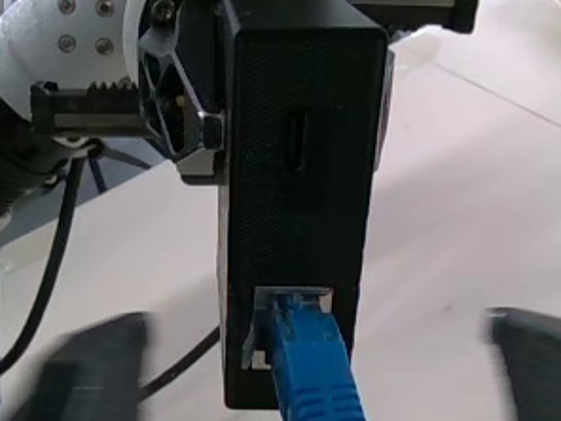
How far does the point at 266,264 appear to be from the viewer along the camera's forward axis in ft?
0.414

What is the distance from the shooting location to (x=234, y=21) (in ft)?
0.407

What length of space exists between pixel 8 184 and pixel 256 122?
171mm

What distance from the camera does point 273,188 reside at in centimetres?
12.2

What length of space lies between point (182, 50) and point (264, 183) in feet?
0.132

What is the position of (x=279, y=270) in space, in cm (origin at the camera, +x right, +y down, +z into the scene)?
(0.0, 1.0, 12.7)

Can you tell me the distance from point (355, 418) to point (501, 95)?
454mm

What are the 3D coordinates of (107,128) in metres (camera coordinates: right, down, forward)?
(-0.043, -0.020, 0.186)

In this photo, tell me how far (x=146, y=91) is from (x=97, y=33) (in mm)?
78

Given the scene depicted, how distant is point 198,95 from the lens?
0.481ft

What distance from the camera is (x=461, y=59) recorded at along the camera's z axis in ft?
1.936

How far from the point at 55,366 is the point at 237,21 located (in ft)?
0.209

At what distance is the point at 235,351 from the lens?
0.131m

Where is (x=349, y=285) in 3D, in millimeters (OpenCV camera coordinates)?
(12, 13, 128)

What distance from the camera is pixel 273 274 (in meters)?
0.127

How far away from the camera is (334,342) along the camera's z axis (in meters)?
0.115

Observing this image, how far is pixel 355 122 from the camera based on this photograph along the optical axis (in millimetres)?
120
